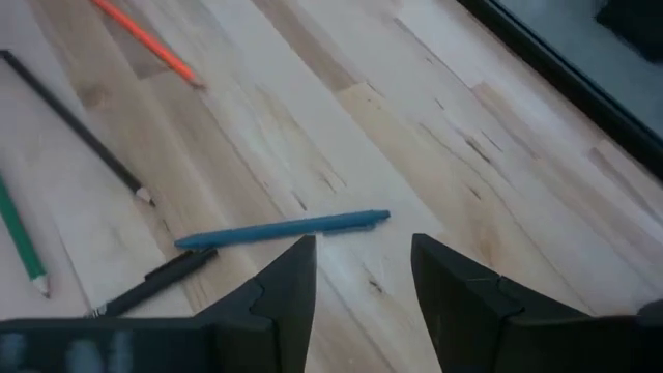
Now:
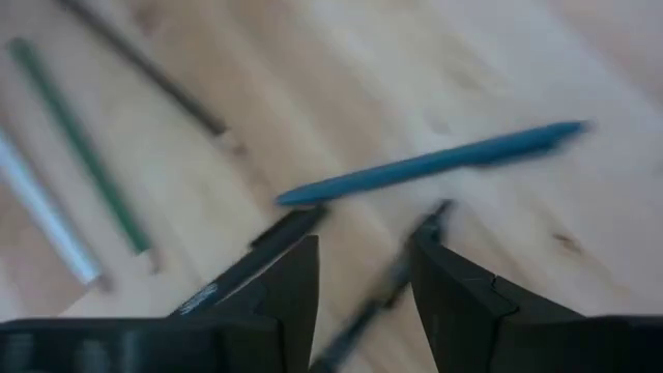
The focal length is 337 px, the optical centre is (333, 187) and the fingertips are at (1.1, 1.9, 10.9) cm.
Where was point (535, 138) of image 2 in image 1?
[362, 218]
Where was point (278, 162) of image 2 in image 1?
[181, 215]
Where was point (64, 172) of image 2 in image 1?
out of view
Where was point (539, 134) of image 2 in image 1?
[365, 216]
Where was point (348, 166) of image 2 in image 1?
[237, 223]
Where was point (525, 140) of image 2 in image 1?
[356, 219]
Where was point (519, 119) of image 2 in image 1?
[354, 206]
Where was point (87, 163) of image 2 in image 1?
out of view
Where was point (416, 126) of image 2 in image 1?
[289, 203]
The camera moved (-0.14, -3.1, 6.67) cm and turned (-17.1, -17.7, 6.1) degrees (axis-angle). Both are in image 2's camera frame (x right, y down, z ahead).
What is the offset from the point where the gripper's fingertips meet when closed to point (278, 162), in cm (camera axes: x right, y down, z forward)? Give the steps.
Same point in image 1: (181, 215)
Lens distortion: small
Without the rotation = (181, 215) rotated by (17.1, 17.7, -6.1) degrees = (292, 124)
Disparity in y = 124 − 162 = -38 px
Pixels from centre = 124 − 187 = -63 px
Depth = (focal length × move down − pixels from centre × move ahead) ÷ disparity = (337 × (-3.1) − (-63) × 6.67) ÷ (-38) = (-1044.7 − (-420.21)) ÷ (-38) = -624.49 ÷ (-38) = 16.4 cm
Right of the camera = (x − centre x) × depth ÷ focal length = (278 − 333) × 16.4 ÷ 337 = -2.7 cm
Down from the camera = (y − centre y) × depth ÷ focal length = (162 − 187) × 16.4 ÷ 337 = -1.2 cm
From the fingertips = (right, down, depth) − fingertips = (-2.7, -1.2, 16.4) − (1.1, 1.9, 10.9) = (-3.8, -3.1, 5.5) cm
Between the fingers? no
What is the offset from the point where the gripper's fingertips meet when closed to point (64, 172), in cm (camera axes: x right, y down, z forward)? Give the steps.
Same point in image 1: out of view, so can't triangulate
Depth by eye ≈ 18.6 cm
Right of the camera ≈ -15.0 cm
Down from the camera ≈ -0.8 cm
From the fingertips = (right, down, depth) − fingertips = (-15.0, -0.8, 18.6) − (1.1, 1.9, 10.9) = (-16.1, -2.7, 7.7) cm
Between the fingers? no
